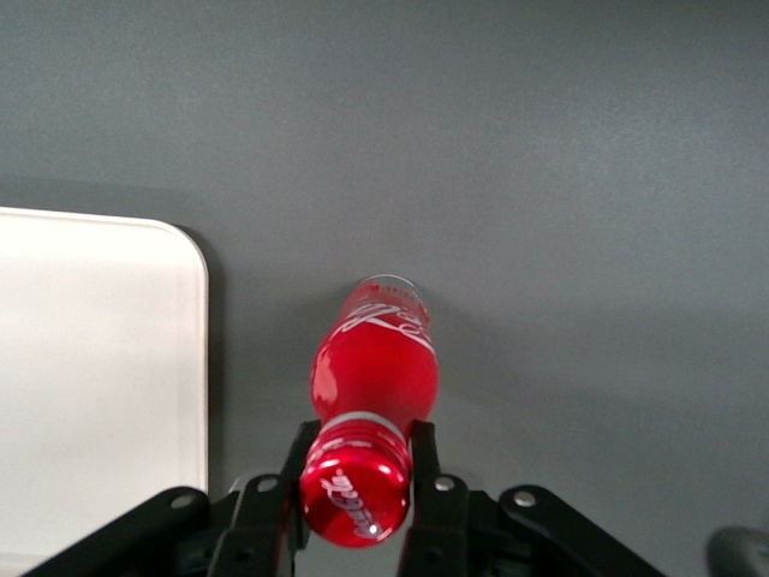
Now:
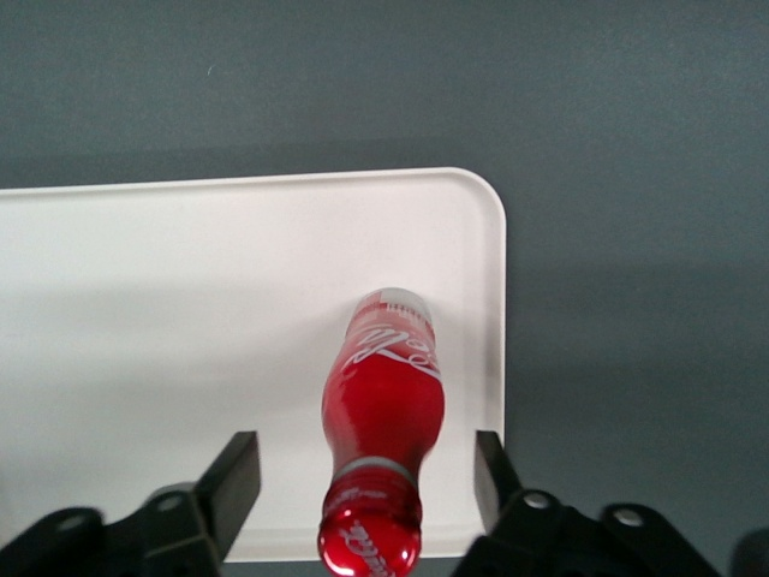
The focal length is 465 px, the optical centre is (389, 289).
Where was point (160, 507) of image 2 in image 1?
on the gripper
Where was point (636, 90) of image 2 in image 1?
[344, 172]
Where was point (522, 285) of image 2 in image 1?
[231, 345]
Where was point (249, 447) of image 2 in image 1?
on the gripper
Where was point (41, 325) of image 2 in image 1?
out of view
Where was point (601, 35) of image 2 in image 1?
[310, 115]
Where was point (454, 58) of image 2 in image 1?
[168, 120]
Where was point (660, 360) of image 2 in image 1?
hidden
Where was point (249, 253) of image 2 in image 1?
out of view
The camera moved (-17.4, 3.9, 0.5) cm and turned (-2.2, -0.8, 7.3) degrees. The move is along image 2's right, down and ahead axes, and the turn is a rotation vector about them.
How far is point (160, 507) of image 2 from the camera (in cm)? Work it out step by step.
Match in image 1: it moves with the camera, so can't triangulate
Depth by eye ≈ 9.9 cm
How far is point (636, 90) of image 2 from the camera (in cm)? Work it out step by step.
Match in image 1: (344, 172)
Lens distortion: small
Without the rotation = (344, 172) rotated by (2.2, 0.8, -7.3) degrees = (334, 159)
Disparity in x = 334 - 636 = -302 px
Pixels from centre = 334 - 389 = -55 px
Depth = (focal length * move right - pixels from centre * move ahead) / disparity = (465 * (-17.4) - (-55) * 0.5) / (-302) = (-8091 - (-27.5)) / (-302) = -8063.5 / (-302) = 26.7 cm
